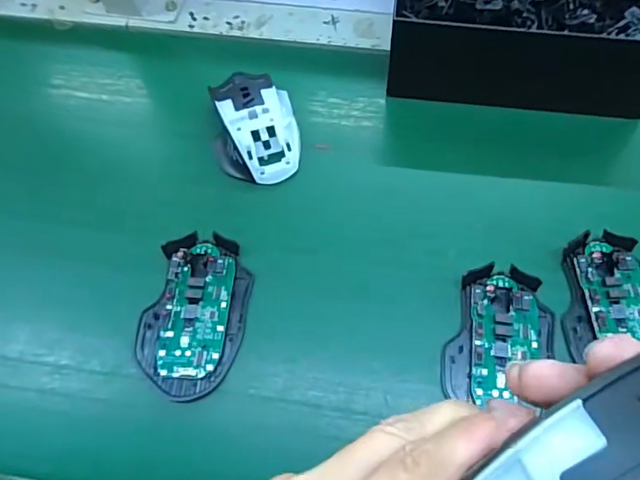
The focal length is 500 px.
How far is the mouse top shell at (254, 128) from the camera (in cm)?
43.1
